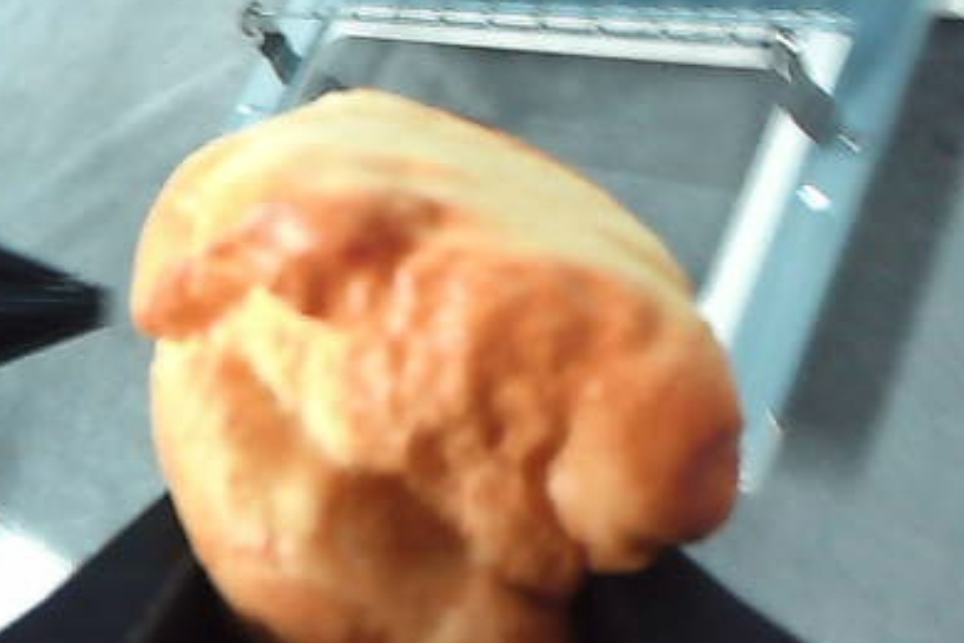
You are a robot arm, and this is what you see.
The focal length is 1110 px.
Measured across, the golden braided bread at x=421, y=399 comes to 5 cm.
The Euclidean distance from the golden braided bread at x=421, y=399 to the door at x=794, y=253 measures 27 cm.
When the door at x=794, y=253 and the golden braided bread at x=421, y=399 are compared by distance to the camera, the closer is the golden braided bread.
